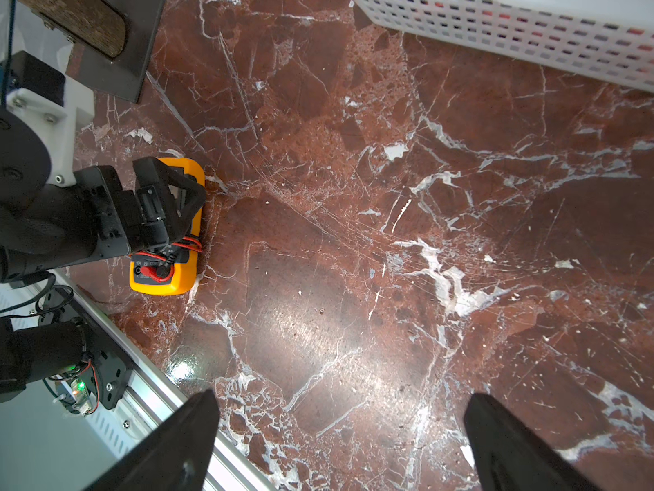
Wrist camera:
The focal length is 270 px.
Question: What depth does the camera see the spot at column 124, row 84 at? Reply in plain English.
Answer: The spot at column 124, row 84 is at a depth of 15.6 inches.

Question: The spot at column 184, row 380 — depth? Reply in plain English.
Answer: The camera sees the spot at column 184, row 380 at a depth of 13.4 inches.

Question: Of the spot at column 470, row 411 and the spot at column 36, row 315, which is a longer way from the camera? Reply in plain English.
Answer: As for the spot at column 470, row 411 and the spot at column 36, row 315, the farther away is the spot at column 36, row 315.

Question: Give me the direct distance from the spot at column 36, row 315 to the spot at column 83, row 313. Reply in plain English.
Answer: The distance separating the spot at column 36, row 315 and the spot at column 83, row 313 is roughly 2.3 inches.

